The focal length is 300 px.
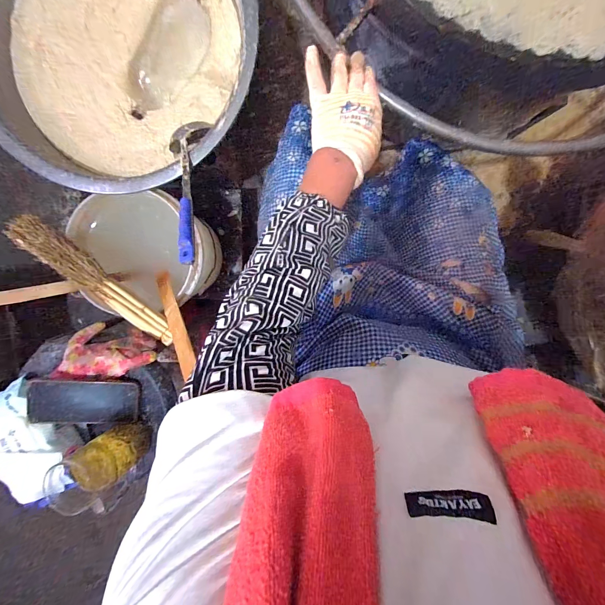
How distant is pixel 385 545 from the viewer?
0.155 metres

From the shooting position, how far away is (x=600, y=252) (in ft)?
1.770

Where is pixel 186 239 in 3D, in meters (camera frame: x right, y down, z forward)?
(-0.165, -0.089, 0.424)

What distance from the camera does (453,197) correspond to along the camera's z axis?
461mm

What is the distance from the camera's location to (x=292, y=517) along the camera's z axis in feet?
0.497

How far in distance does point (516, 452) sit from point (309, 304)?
0.677 ft

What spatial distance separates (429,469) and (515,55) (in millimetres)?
488

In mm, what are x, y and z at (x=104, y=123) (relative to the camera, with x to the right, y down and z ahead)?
(-394, -356, 593)

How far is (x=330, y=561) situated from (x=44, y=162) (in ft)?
2.415

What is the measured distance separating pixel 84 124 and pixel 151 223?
0.705 feet

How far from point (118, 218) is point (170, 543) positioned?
26.25 inches

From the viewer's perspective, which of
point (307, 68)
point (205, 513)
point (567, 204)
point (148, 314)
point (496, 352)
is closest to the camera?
point (205, 513)

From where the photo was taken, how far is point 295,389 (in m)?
0.213

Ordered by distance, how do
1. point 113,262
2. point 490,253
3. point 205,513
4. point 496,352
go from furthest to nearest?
point 113,262 > point 490,253 > point 496,352 > point 205,513

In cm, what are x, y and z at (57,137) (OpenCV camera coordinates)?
(-48.7, -32.8, 59.3)

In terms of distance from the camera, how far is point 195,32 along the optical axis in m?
0.586

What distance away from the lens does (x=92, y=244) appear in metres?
0.610

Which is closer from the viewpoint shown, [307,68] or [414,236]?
[307,68]

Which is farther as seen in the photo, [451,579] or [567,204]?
[567,204]

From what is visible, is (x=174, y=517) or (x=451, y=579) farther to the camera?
(x=174, y=517)

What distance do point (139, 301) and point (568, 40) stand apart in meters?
0.725

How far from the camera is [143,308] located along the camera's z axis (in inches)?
21.57

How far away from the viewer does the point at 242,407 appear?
21.3cm
